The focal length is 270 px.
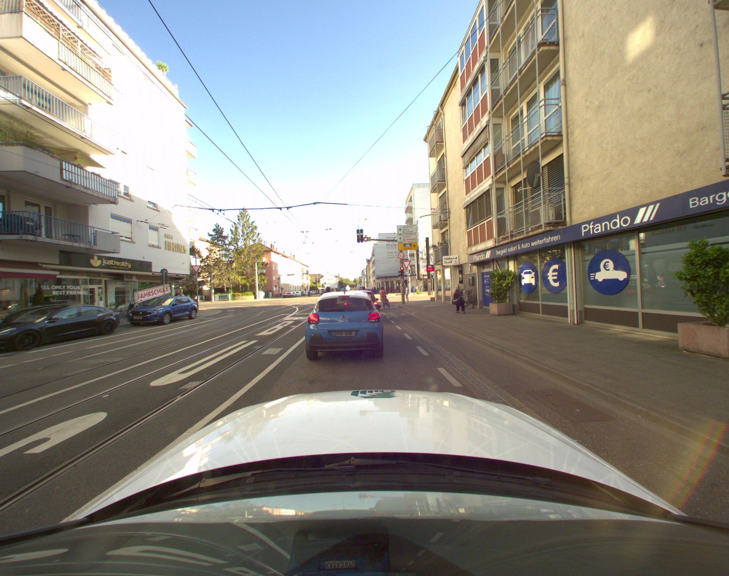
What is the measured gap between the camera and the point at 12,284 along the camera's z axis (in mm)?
12393

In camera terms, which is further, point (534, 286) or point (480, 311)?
point (480, 311)

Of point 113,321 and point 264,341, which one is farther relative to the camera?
point 113,321

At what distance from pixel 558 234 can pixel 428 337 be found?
16.2 feet

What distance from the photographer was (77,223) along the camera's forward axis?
15.3 metres

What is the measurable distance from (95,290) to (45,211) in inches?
187

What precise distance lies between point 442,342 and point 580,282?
15.0 ft

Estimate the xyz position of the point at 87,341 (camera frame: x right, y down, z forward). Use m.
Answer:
(-10.95, 2.10, 10.58)

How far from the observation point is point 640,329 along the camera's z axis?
254 inches

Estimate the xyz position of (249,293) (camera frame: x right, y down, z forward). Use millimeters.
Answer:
(-26236, 1520, 59471)

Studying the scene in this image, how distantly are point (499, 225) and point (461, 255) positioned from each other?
229 inches

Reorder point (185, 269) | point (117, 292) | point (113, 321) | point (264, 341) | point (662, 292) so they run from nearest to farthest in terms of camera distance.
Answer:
point (662, 292)
point (264, 341)
point (113, 321)
point (117, 292)
point (185, 269)

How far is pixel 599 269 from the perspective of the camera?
752 centimetres

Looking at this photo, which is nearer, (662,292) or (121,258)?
(662,292)

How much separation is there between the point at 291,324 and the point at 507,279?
30.6 feet

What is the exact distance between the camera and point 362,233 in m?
23.2

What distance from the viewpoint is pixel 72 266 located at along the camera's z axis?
14355mm

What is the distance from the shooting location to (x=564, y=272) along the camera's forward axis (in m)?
8.73

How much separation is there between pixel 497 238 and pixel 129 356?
1289cm

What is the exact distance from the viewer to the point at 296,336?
8.94 meters

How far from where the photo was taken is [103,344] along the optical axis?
943 centimetres

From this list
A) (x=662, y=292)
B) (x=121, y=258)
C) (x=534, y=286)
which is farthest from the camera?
(x=121, y=258)

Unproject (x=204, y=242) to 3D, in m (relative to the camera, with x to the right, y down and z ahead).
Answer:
(-40.50, -10.57, 67.00)
